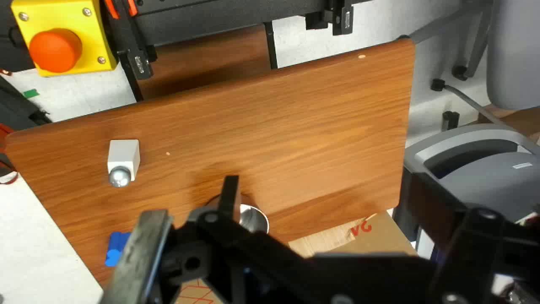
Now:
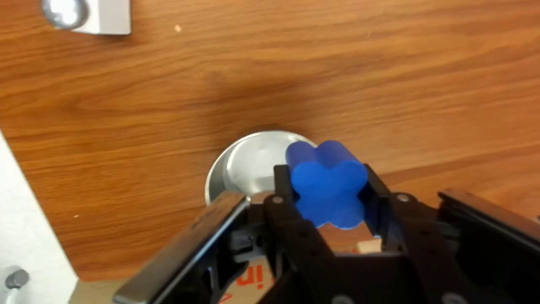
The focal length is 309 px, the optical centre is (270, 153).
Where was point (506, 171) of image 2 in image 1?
[362, 192]
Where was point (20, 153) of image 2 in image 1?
[69, 233]
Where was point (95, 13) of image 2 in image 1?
[132, 172]
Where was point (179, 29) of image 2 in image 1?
[168, 154]
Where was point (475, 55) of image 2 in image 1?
[335, 142]
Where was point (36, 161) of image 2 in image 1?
[79, 235]
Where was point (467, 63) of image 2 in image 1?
[332, 146]
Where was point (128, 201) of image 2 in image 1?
hidden
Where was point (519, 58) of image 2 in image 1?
[358, 140]
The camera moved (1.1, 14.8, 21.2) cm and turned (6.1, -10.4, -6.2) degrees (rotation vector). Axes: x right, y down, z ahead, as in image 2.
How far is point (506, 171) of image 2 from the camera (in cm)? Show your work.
Match in image 1: (362, 192)
Lens distortion: small
With the camera's turn undone = (362, 192) rotated by (-6.1, 10.4, 6.2) degrees = (423, 244)
Shift in x = 423 − 506 = -83 px
Pixels from centre = 423 − 270 = 153 px
Depth = (focal length × move right − pixels from centre × move ahead) ÷ shift = (309 × 1.1 − 153 × 21.2) ÷ (-83) = (339.9 − 3243.6) ÷ (-83) = -2903.7 ÷ (-83) = 35.0 cm
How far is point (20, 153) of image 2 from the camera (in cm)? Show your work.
Match in image 1: (69, 233)
Lens distortion: small
With the camera's turn undone = (69, 233) rotated by (-6.1, 10.4, 6.2) degrees = (128, 242)
Shift in x = 128 − 20 = 108 px
Pixels from centre = 128 − 270 = -142 px
Depth = (focal length × move right − pixels from centre × move ahead) ÷ shift = (309 × 1.1 − (-142) × 21.2) ÷ 108 = (339.9 − (-3010.4)) ÷ 108 = 3350.3 ÷ 108 = 31.0 cm
